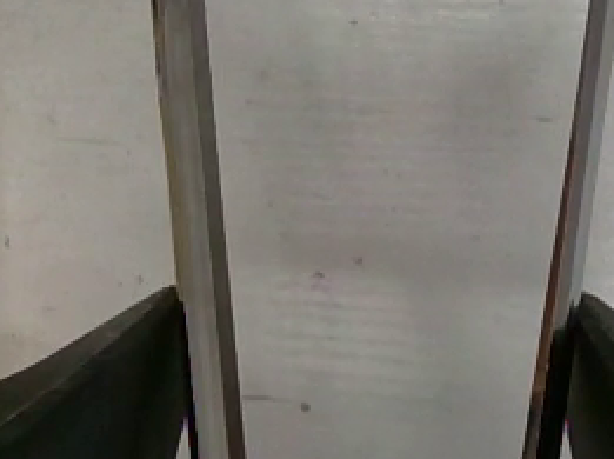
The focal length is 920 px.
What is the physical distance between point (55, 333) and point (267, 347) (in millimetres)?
55

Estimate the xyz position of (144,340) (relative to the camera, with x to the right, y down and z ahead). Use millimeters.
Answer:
(-21, 15, 128)

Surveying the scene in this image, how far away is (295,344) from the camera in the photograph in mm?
234

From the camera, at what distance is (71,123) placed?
0.761 feet

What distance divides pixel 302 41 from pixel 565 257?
3.20 inches

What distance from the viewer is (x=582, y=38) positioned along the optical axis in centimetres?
20.6

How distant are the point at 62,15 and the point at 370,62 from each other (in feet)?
0.24

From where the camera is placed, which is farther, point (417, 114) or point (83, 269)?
point (83, 269)

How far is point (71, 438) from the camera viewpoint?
10.3 centimetres

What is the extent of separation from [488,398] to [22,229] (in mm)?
124

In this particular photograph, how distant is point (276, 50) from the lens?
0.719 ft

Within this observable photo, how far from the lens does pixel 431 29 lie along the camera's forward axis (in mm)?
212

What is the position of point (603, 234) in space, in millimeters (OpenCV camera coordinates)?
(71, 1, 214)

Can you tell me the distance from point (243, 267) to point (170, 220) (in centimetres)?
2.1

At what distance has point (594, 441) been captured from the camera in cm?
12.3

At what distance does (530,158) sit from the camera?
8.41 inches

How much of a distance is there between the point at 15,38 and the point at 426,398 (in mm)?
133

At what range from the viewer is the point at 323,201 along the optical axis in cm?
22.5

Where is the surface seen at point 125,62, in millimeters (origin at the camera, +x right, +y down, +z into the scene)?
(-43, -40, 226)
